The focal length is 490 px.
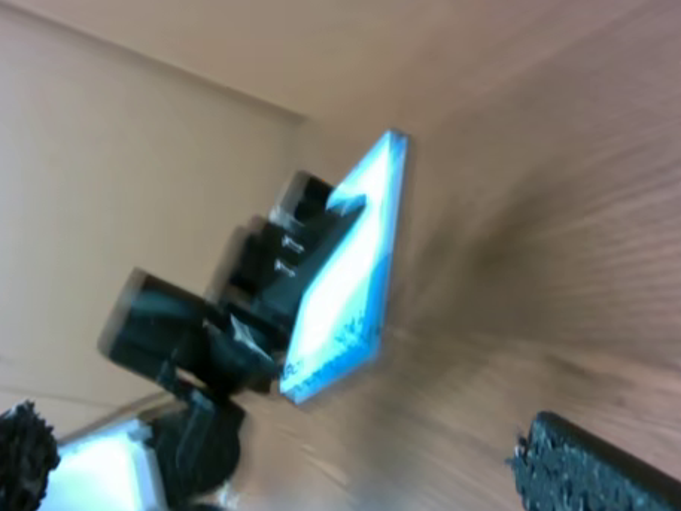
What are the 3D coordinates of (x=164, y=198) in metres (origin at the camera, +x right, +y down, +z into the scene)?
(-0.323, -0.104, 0.860)

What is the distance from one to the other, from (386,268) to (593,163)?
179 mm

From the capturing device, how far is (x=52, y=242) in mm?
772

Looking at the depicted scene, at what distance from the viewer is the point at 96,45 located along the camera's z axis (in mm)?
843

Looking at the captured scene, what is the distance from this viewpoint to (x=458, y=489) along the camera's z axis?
0.359m

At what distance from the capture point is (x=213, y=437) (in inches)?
12.59

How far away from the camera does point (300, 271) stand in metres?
0.271

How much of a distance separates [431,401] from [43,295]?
669mm

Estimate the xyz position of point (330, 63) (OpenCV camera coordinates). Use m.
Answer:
(-0.018, -0.300, 0.755)

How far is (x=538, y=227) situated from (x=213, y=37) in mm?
634

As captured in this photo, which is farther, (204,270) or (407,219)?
(204,270)

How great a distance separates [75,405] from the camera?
76.6 cm

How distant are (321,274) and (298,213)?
0.259ft

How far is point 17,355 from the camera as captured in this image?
2.404 ft

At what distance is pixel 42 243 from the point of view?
2.510ft

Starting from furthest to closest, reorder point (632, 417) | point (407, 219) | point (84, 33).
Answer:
point (84, 33) > point (407, 219) > point (632, 417)

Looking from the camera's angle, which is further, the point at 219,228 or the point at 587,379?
the point at 219,228

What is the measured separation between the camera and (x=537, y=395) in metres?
0.315

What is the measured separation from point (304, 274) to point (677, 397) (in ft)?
0.621

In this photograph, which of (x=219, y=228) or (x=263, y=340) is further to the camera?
(x=219, y=228)

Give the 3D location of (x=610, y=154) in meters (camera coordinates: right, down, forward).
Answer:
(0.161, -0.061, 0.306)

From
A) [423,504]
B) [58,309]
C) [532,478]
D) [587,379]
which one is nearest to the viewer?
[532,478]

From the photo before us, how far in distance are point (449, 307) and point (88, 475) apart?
295 millimetres
